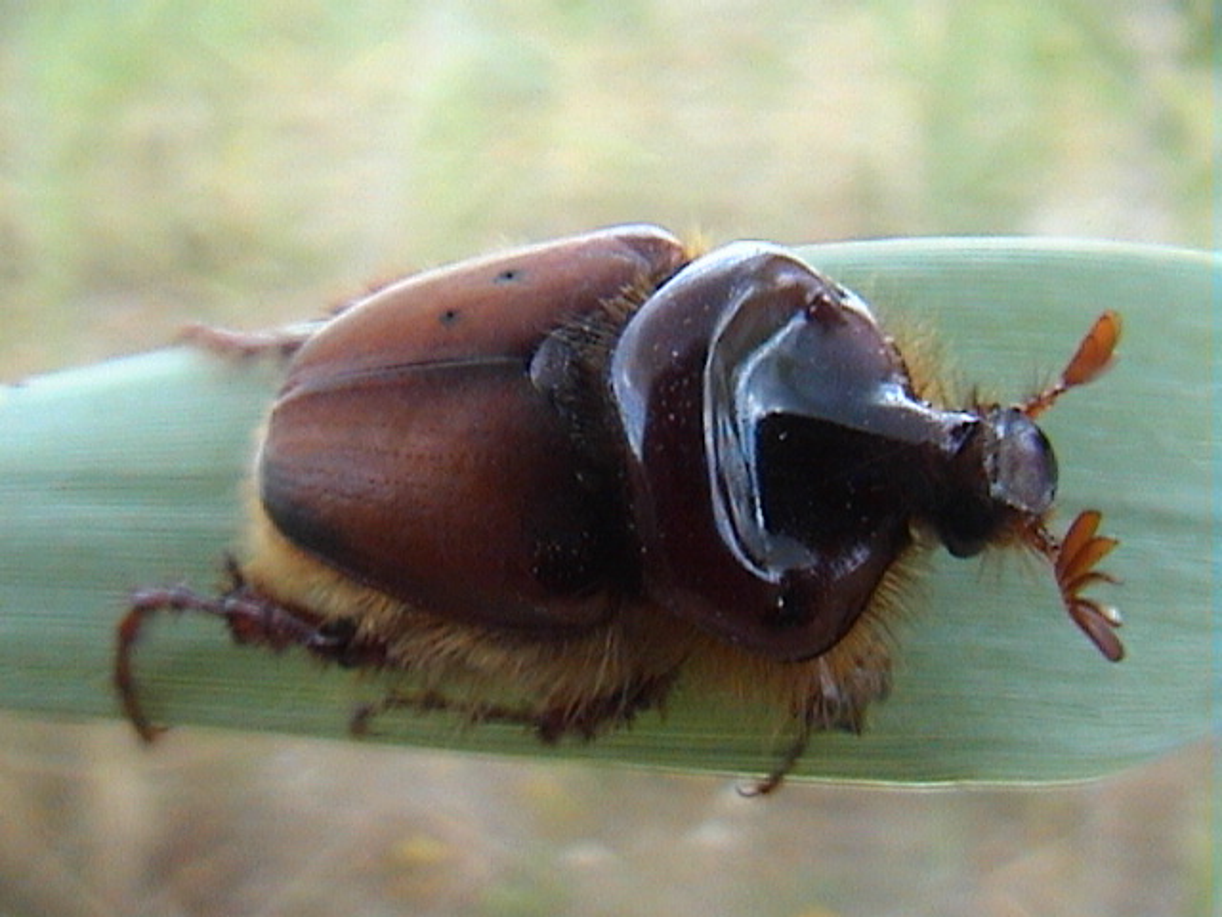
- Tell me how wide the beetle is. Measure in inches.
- The real width of the beetle is roughly 0.3 inches.
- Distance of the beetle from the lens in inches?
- Seen from the camera, the beetle lies at a depth of 1.4 inches.
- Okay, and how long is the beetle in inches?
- The longest visible dimension of the beetle is 0.7 inches.
